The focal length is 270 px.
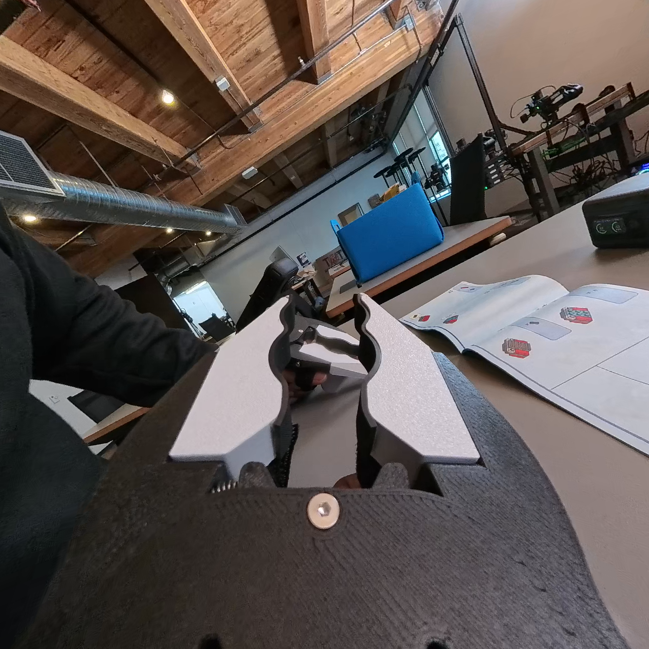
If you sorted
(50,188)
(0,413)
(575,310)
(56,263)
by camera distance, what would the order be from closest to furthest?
(0,413) → (575,310) → (56,263) → (50,188)

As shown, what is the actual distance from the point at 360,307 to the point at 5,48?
3.464m

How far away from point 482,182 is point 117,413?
2.332 meters

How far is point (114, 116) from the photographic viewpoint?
278.2cm

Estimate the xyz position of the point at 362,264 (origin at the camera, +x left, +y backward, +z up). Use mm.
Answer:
(-172, -1221, 270)

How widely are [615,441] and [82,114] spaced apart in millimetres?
3854

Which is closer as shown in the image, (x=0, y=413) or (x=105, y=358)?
(x=0, y=413)

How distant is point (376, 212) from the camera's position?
114.6 centimetres

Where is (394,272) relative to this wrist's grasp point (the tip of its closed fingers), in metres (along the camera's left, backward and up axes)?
(-0.288, -0.959, 0.197)

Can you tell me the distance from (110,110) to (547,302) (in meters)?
4.092

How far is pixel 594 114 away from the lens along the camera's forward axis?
1.948 meters

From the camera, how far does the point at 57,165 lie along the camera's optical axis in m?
3.172

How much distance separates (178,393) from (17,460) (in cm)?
22.8

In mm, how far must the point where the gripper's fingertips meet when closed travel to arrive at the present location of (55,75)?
3698

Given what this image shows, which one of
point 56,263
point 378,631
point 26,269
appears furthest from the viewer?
point 56,263

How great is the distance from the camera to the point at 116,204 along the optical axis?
9.608ft

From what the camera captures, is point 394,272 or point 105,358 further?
point 394,272

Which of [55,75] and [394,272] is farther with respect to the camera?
[55,75]

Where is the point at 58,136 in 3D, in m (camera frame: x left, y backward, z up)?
(2.804, -2.875, 1.990)

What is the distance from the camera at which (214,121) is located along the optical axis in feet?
12.930

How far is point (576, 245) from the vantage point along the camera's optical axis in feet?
1.216

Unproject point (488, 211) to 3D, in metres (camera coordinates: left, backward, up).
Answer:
(-2.440, -4.057, 1.680)

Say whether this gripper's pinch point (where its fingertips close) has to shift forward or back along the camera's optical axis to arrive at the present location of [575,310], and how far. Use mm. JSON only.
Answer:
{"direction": "forward", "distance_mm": 78}

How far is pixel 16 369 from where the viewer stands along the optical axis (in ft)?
0.701

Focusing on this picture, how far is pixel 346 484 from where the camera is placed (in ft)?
0.672

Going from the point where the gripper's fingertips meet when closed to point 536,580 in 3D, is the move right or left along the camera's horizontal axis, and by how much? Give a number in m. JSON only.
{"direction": "right", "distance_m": 0.035}

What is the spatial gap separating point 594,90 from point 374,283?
3.178 m
